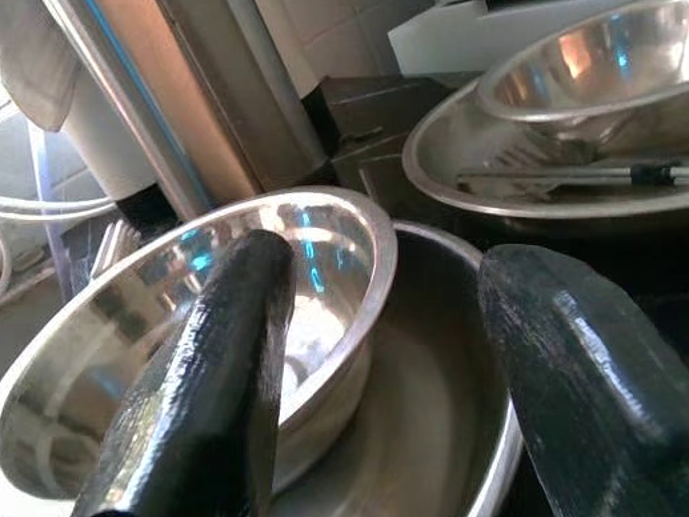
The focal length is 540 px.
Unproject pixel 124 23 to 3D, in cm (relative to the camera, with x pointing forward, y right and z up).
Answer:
(28.8, -12.6, 13.5)

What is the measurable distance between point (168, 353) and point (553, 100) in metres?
0.25

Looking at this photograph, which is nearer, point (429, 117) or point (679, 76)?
point (679, 76)

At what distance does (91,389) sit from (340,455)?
0.324 ft

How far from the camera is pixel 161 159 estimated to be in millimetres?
328

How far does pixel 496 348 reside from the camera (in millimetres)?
93

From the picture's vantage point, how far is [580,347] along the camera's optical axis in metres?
0.07

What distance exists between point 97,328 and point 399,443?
0.13m

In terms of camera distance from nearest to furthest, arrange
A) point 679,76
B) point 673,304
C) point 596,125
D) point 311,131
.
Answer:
point 673,304
point 596,125
point 679,76
point 311,131

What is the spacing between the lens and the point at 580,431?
0.07 meters

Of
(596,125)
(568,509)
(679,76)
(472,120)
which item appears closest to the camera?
(568,509)

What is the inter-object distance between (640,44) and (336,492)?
0.790 ft

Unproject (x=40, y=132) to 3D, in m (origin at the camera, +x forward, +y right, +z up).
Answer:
(0.465, -0.280, 0.116)

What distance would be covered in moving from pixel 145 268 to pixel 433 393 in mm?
131

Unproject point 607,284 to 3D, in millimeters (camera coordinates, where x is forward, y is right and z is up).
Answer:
(74, 36, -3)

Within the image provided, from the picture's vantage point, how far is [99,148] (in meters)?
0.40

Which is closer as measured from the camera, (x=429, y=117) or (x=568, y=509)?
(x=568, y=509)

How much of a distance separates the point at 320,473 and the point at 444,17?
0.46 meters

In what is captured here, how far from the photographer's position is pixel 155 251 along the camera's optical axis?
22.9 cm

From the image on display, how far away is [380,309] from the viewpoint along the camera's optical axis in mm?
149

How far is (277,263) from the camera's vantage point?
0.281ft

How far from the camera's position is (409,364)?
18.2 centimetres

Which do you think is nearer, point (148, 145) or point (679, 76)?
point (679, 76)
